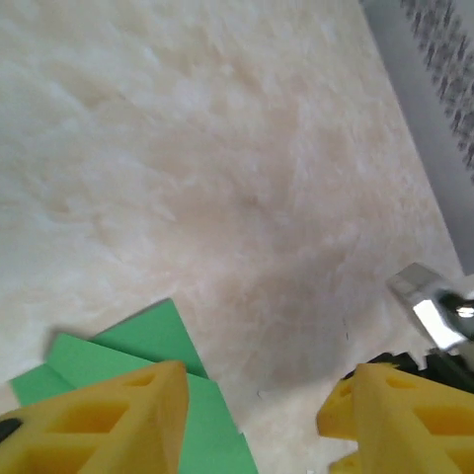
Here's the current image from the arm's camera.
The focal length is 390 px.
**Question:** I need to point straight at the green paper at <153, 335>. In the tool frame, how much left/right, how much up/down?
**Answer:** Go 0.072 meters to the left and 0.086 meters down.

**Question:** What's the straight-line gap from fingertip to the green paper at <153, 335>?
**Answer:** Something like 0.165 meters.

